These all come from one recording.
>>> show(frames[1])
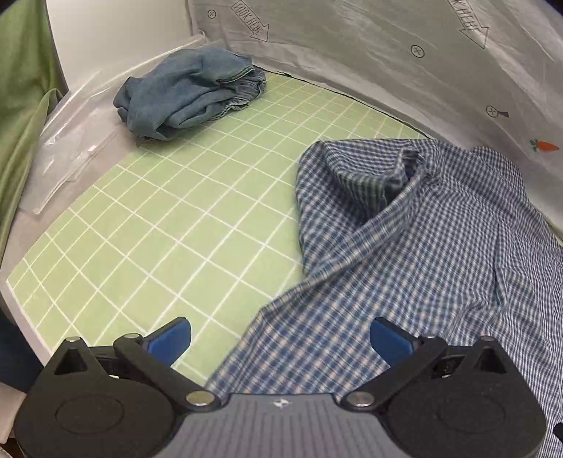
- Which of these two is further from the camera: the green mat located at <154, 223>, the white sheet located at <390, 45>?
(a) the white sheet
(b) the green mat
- a
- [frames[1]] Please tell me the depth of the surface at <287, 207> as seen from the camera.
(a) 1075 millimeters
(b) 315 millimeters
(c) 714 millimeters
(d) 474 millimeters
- b
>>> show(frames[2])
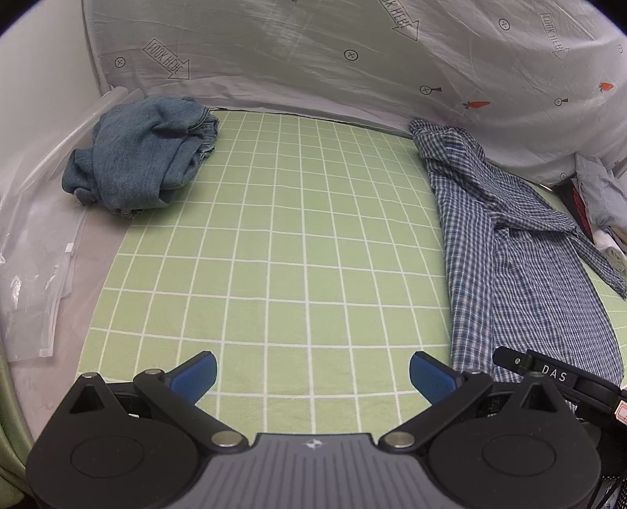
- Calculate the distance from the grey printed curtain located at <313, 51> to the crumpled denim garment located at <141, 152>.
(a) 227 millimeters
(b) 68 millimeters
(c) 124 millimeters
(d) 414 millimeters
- d
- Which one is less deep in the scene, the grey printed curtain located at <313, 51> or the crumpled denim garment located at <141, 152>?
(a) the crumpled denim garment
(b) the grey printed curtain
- a
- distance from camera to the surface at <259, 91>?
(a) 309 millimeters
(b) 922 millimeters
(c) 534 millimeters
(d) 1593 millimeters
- c
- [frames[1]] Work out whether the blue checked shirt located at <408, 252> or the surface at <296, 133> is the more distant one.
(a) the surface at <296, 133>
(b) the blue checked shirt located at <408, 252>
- a
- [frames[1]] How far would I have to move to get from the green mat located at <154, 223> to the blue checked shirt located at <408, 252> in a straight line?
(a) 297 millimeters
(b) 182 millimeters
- a
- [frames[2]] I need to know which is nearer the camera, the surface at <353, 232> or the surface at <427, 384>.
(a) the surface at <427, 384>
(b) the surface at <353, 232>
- a
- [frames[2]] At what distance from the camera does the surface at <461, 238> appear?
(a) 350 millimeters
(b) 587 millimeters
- a
